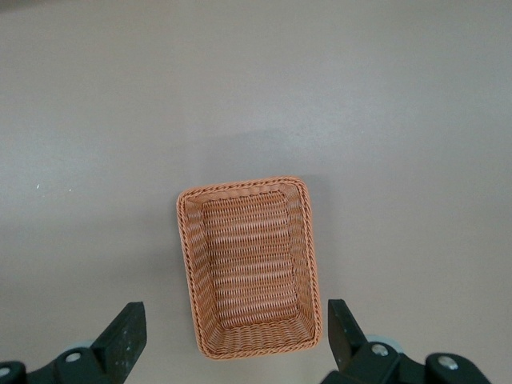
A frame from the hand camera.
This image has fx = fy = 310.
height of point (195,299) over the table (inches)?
2.7
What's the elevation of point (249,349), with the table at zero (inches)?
2.5
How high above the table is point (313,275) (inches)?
2.1
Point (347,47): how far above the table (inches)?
0.0
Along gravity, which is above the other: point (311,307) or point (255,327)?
point (311,307)
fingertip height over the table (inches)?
18.0
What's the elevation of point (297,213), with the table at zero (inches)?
1.4
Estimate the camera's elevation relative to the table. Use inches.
24.1
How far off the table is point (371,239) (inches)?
0.0
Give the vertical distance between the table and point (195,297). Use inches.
2.6
